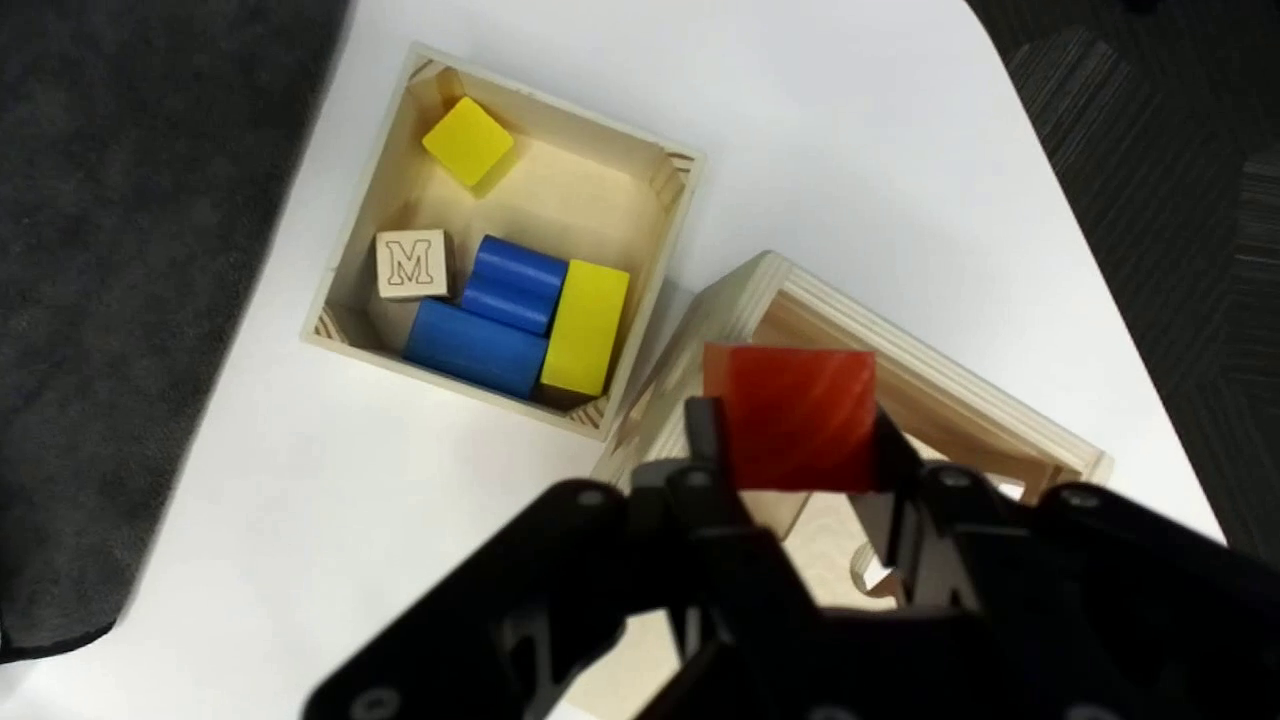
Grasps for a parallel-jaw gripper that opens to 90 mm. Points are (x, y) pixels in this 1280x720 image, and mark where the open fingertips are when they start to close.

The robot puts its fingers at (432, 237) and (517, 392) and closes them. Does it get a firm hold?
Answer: No

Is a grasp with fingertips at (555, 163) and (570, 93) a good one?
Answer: Yes

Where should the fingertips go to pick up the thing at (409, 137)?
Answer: [[468, 404], [539, 244]]

